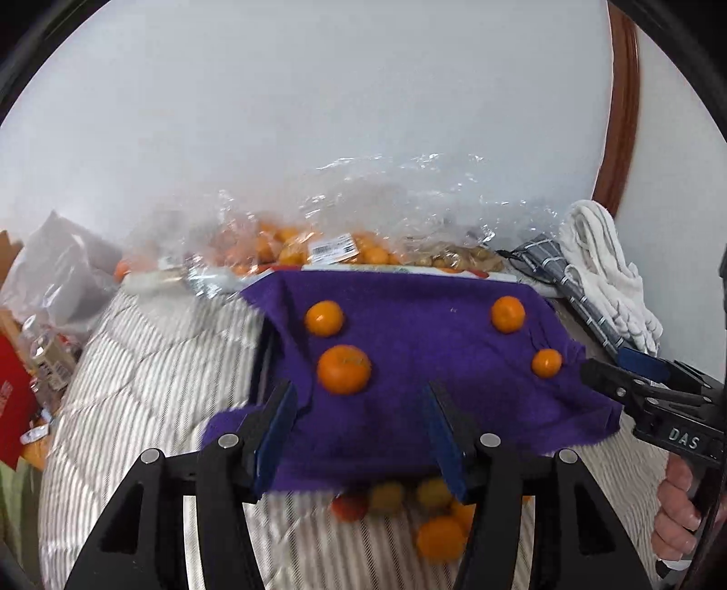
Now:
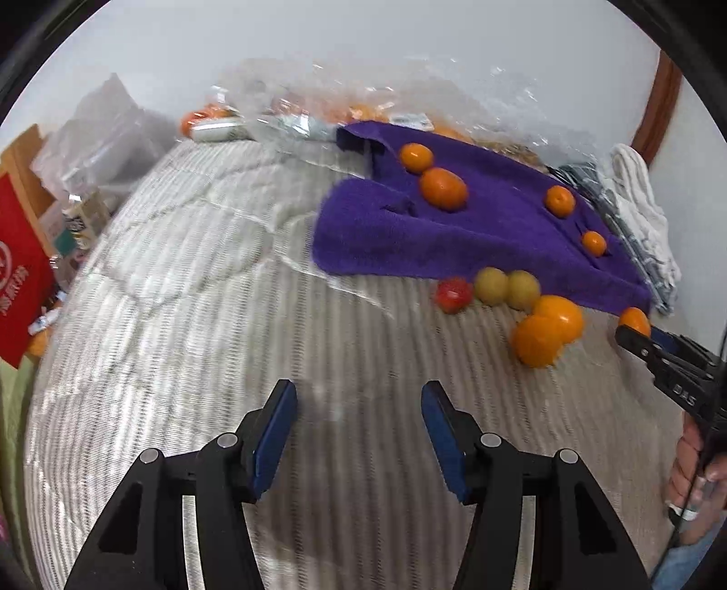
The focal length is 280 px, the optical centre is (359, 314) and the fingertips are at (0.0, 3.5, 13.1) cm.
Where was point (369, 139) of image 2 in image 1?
[264, 315]
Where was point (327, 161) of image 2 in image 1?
[236, 330]
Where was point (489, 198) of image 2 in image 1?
[410, 344]
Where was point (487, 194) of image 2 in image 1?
[409, 340]
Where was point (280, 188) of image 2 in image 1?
[189, 379]
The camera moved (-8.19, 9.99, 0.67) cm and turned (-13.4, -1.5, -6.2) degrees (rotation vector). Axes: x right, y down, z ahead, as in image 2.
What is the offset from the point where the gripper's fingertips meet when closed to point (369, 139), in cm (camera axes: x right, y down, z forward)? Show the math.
Match in image 1: (264, 315)
Lens distortion: too large to triangulate
Depth by eye ≈ 22.0 cm
Right of the camera ≈ 1.0 cm
Down from the camera ≈ -16.2 cm
Offset = (right, down, depth) − fingertips = (1.0, -16.2, 22.0) − (0.0, 3.5, 13.1) = (1.0, -19.7, 8.9) cm
Between the fingers? no
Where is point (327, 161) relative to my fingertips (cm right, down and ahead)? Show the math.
Match in image 1: (236, 330)
Lens distortion: too large to triangulate
Depth by eye ≈ 25.6 cm
Right of the camera ≈ -3.3 cm
Down from the camera ≈ -15.8 cm
Offset = (right, down, depth) − fingertips = (-3.3, -15.8, 25.6) − (0.0, 3.5, 13.1) = (-3.3, -19.3, 12.5) cm
Between the fingers? no
